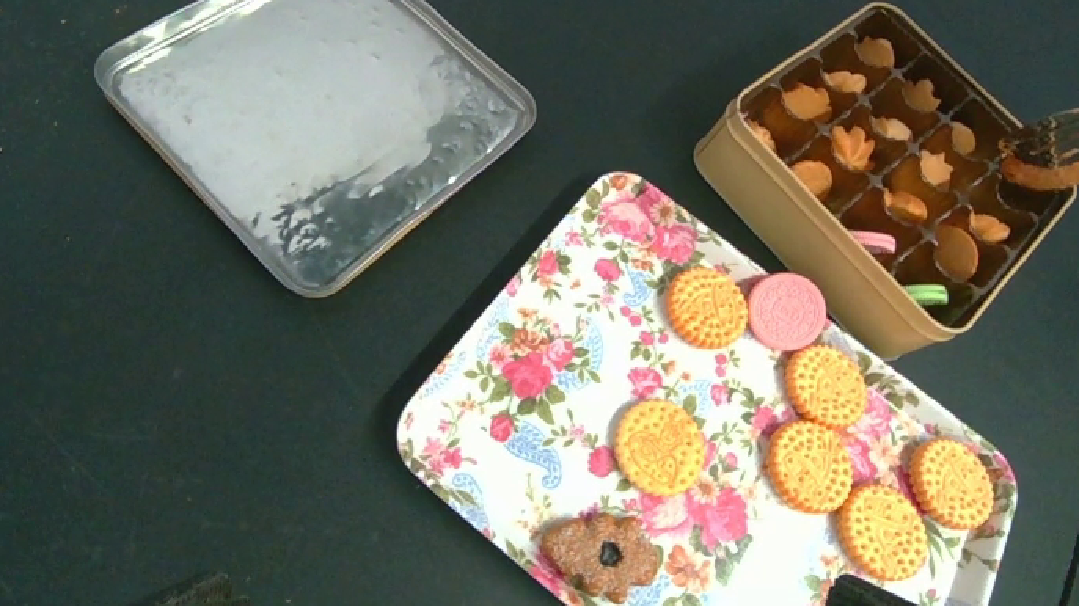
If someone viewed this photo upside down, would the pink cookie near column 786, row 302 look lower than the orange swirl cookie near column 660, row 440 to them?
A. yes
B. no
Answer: A
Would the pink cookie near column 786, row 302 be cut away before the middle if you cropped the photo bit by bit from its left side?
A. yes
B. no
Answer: B
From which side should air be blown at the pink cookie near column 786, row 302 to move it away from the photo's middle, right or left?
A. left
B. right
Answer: A
